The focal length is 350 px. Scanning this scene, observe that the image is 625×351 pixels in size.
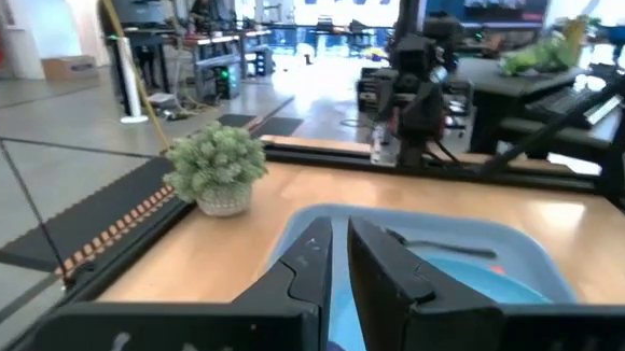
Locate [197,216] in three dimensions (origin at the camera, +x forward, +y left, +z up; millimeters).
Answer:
(565, 188, -68)

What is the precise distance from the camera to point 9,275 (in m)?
1.623

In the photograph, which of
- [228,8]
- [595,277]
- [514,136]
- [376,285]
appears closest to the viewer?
[376,285]

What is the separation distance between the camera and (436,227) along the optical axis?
21.08 inches

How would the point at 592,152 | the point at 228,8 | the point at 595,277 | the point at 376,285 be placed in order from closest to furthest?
the point at 376,285 → the point at 595,277 → the point at 592,152 → the point at 228,8

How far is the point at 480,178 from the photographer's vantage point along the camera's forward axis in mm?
700

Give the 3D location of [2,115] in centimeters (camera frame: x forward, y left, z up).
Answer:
(391.6, 359.6, 69.4)

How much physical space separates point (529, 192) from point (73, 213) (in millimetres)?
2350

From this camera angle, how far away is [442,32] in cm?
56.2

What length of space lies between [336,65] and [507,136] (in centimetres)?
467.0

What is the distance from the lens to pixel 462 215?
1.924ft

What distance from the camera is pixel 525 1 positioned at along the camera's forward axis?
1176mm

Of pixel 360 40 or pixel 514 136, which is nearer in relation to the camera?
pixel 514 136

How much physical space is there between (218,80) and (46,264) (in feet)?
11.343

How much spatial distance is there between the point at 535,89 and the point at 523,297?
0.724m

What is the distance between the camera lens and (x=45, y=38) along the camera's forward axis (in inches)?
192.78

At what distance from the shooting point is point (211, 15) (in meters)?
4.641

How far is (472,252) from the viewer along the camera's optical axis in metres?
0.494

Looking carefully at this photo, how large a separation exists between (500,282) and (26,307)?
1844 millimetres

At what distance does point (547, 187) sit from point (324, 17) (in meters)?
4.863

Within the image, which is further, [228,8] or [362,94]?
[228,8]

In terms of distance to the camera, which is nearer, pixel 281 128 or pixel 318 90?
pixel 281 128

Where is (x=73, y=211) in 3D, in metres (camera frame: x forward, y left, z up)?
(2.103, 1.477, -0.223)
